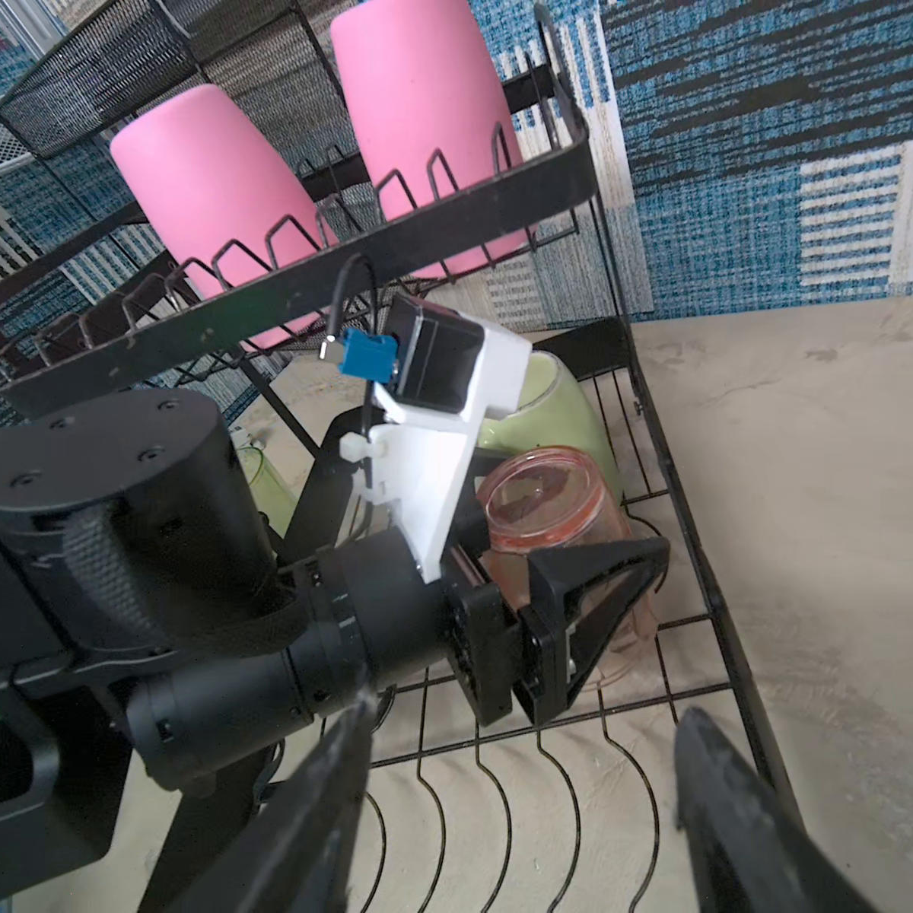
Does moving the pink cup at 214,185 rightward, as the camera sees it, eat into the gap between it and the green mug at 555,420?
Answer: Yes.
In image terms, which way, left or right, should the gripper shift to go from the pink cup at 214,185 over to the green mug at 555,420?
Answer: Right.
